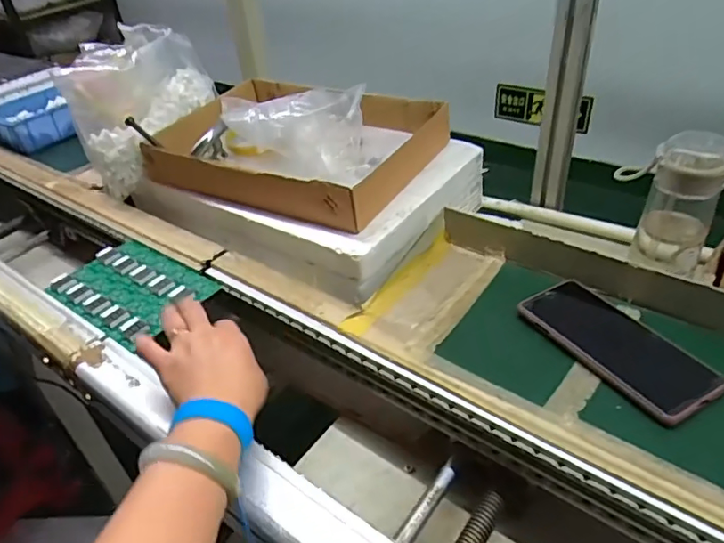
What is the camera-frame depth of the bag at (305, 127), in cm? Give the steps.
Edges: (221, 119), (362, 119)
Real span across the view ≈ 18.2 cm
Apparent span = 362 - 221 = 141 px
Focal length ≈ 540 px
Depth = focal length × real span / apparent span = 540 × 18.2 / 141 = 69.7 cm
